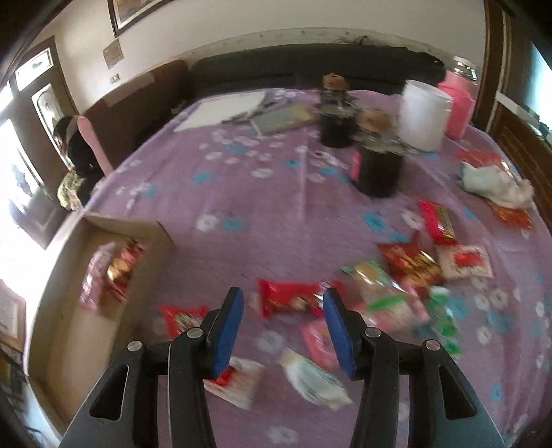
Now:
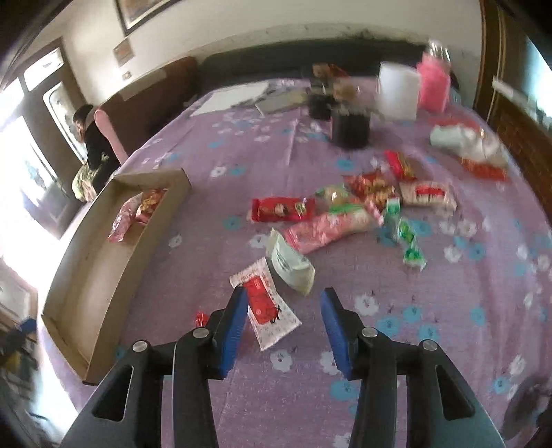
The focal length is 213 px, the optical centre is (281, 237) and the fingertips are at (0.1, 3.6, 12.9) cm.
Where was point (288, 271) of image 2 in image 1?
[315, 398]
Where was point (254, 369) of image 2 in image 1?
out of view
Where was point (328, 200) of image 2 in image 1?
[361, 284]
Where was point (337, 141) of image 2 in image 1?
[364, 185]
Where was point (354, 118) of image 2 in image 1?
[388, 157]
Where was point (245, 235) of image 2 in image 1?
[250, 331]
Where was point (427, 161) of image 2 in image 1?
[463, 214]
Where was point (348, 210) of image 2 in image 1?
[388, 306]
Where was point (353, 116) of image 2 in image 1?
[388, 155]
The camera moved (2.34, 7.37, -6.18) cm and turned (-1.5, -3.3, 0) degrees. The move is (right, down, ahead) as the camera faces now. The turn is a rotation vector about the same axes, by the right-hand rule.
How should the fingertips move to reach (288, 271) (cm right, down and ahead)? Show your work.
Match in image 1: (315, 398)
Lens distortion: too large to triangulate
Depth by eye ≈ 16.8 cm
Right of the camera = (x - centre x) × depth / focal length = (288 - 281) × 16.8 / 213 = 0.6 cm
Down from the camera = (y - centre y) × depth / focal length = (271 - 237) × 16.8 / 213 = 2.7 cm
From the fingertips = (right, down, depth) - fingertips = (0.6, 2.7, 16.8) - (0.1, 3.6, 12.9) = (0.5, -0.9, 3.9) cm
Between the fingers? no
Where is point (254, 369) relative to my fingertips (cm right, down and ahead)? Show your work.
Match in image 1: out of view, so can't triangulate
Depth by eye ≈ 14.6 cm
Right of the camera ≈ -2.2 cm
Down from the camera ≈ 10.7 cm
From the fingertips = (right, down, depth) - fingertips = (-2.2, 10.7, 14.6) - (0.1, 3.6, 12.9) = (-2.3, 7.1, 1.7) cm
Between the fingers? no
